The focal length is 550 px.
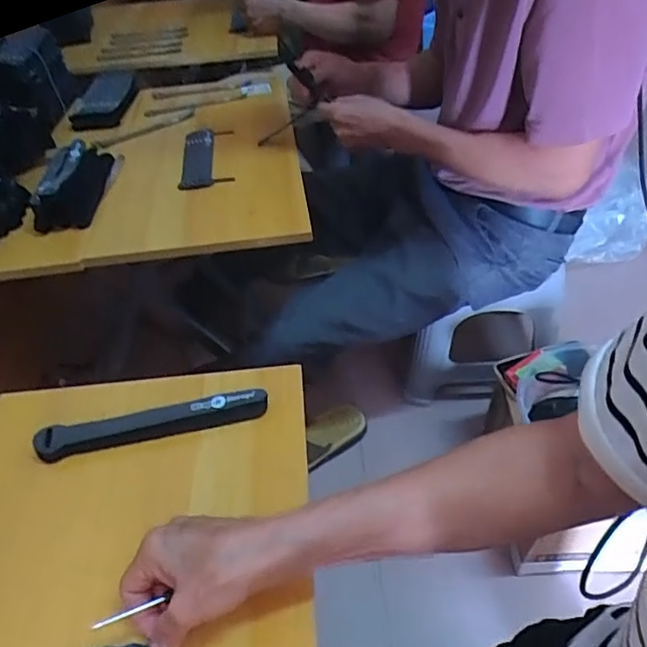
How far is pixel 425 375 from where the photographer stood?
1073mm

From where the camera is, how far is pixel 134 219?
752mm

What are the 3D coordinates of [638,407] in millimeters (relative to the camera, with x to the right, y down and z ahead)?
(159, 42, 275)

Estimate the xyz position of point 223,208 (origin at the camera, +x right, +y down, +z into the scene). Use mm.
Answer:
(-135, -156, 739)

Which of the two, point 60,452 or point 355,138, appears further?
point 355,138

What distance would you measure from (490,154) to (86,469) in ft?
1.99

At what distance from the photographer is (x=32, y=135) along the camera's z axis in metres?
0.89

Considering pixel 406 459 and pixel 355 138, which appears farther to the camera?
pixel 406 459

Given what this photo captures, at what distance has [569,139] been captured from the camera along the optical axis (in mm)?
725

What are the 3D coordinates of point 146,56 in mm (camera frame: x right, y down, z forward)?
(-437, -660, 1351)

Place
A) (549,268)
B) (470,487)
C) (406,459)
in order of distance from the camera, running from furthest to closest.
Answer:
(406,459)
(549,268)
(470,487)

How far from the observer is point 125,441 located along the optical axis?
48.0 cm

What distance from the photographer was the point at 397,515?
13.22 inches

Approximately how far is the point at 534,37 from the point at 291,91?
337 mm

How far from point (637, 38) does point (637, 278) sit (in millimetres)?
854

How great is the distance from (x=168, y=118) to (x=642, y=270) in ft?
3.94

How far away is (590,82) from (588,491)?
1.868 ft

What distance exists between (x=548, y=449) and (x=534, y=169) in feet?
1.54

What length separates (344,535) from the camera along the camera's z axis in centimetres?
33.3

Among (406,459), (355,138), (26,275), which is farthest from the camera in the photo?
(406,459)

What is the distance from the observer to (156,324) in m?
1.10

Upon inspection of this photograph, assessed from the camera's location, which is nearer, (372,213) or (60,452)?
(60,452)

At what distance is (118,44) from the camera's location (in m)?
1.34
